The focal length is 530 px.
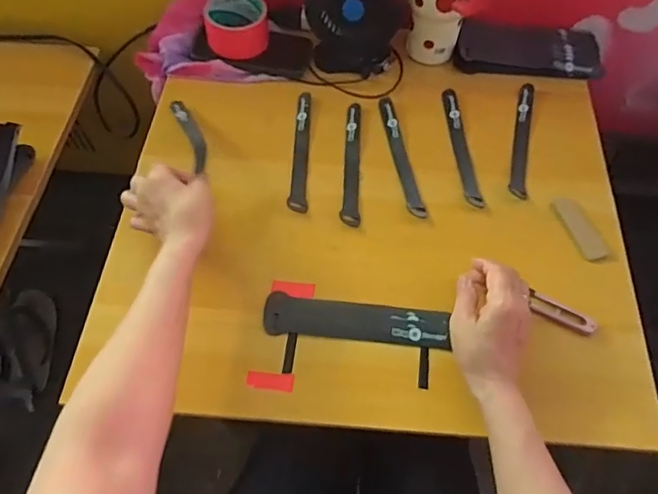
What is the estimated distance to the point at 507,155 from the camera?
0.683 meters

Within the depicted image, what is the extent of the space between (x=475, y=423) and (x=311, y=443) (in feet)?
0.549

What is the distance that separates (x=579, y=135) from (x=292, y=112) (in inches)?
15.30

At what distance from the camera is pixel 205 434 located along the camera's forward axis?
0.975m

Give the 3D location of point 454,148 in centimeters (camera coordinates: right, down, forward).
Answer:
(16.4, -12.9, 69.0)

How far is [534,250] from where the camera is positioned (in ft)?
2.021

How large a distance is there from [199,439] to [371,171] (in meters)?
0.616

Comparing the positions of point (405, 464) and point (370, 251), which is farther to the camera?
point (370, 251)

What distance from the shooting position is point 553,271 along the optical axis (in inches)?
23.71

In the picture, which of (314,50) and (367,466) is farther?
(314,50)

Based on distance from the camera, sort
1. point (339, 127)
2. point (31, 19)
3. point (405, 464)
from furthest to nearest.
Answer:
point (31, 19) → point (339, 127) → point (405, 464)

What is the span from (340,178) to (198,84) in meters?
0.255

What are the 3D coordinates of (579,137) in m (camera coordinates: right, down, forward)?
(0.336, -0.147, 0.706)

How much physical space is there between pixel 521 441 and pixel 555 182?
35.3 cm

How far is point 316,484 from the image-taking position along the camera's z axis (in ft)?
1.746

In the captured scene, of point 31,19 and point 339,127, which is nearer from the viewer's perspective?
point 339,127

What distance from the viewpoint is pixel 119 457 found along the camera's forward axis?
1.273 ft

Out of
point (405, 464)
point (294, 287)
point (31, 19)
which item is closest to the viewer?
point (405, 464)

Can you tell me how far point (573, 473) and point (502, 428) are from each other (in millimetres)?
536

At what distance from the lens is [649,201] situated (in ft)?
3.676

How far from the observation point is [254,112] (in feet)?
2.402

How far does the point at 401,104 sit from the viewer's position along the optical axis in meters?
0.729

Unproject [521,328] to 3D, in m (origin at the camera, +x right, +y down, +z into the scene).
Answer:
(0.183, 0.078, 0.499)
